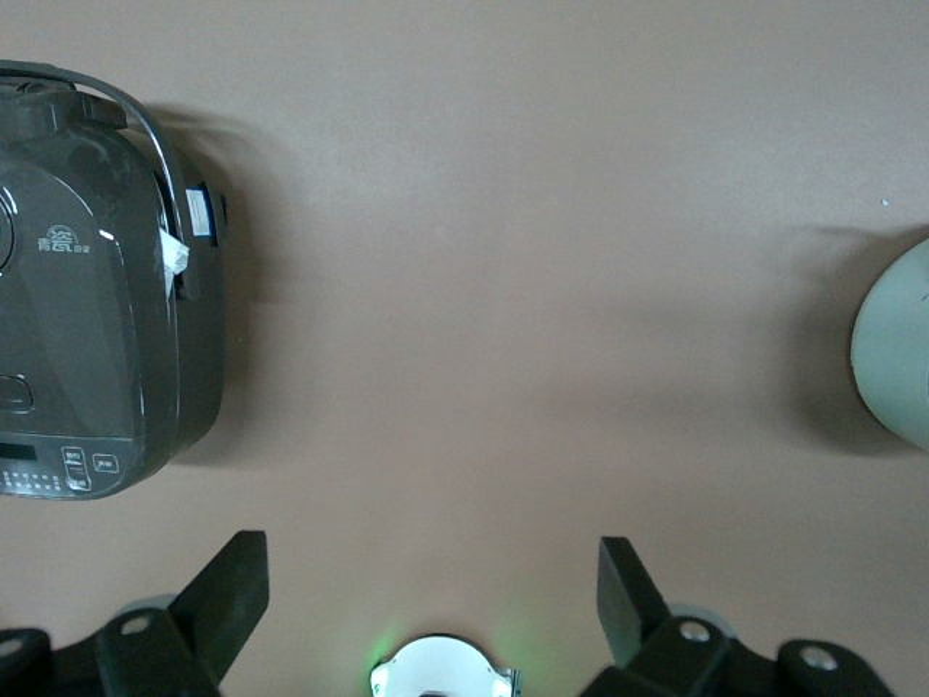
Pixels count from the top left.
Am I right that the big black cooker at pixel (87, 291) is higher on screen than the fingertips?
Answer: yes
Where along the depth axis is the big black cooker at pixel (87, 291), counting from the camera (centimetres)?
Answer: 45.2 centimetres
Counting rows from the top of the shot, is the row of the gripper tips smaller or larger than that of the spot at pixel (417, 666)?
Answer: smaller
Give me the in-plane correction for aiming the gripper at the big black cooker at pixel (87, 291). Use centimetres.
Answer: left by 29.9 centimetres, then up by 8.8 centimetres
